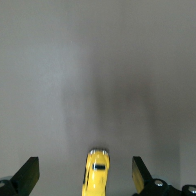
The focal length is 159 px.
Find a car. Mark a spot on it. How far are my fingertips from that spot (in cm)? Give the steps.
Where the fingertips would meet: at (86, 159), depth ~ 16.4 cm
Car: at (97, 171), depth ~ 29.1 cm
Forward = object depth - fingertip depth = 29.1 - 16.4 = 12.7 cm
Right of the fingertips ~ 1.3 cm
Down from the fingertips ~ 7.1 cm
Straight-line distance = sqrt(forward**2 + right**2 + down**2) = sqrt(12.7**2 + 1.3**2 + 7.1**2) = 14.6 cm
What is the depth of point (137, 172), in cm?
12.9
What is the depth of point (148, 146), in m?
0.328
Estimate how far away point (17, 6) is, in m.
0.279
